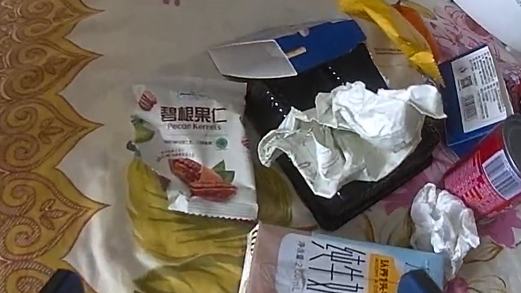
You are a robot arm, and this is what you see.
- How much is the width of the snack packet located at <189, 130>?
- around 66 millimetres
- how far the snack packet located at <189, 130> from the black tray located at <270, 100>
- around 55 millimetres
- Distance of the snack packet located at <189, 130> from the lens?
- around 226 millimetres
